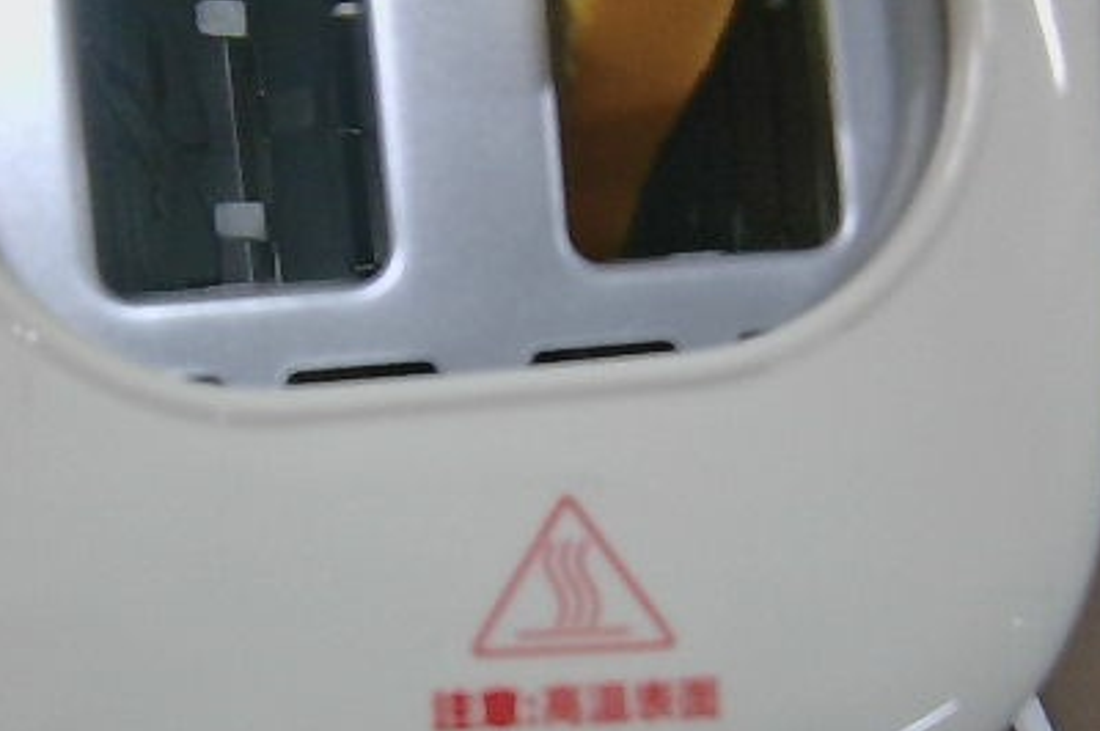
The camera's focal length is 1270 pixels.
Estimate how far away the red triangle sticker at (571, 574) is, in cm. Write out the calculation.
Real size ≈ 1.4 cm
Edge pixels: (567, 496), (575, 652)
Size in pixels = √((575 - 567)² + (652 - 496)²) = 156 px
Distance from the camera = focal length · real size / size in pixels = 1270 · 1.4 / 156 = 11.4 cm
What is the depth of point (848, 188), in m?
0.117
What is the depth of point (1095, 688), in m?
0.281
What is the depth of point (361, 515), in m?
0.110
